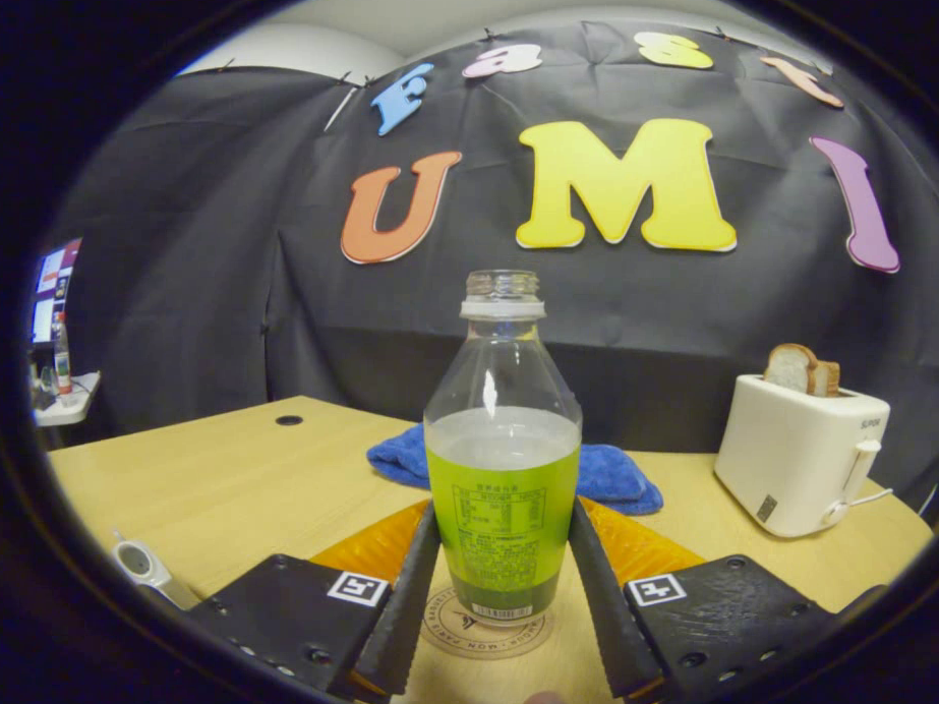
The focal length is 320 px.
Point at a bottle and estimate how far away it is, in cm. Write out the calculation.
Location: (501, 418)
Endpoints: (426, 447), (579, 447)
Size in the image = 579 - 426 = 153 px
Real size ≈ 5.5 cm
Distance from the camera = focal length · real size / size in the image = 320 · 5.5 / 153 = 11.5 cm
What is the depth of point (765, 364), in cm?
37.4
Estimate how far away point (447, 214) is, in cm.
57.6
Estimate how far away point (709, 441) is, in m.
0.44
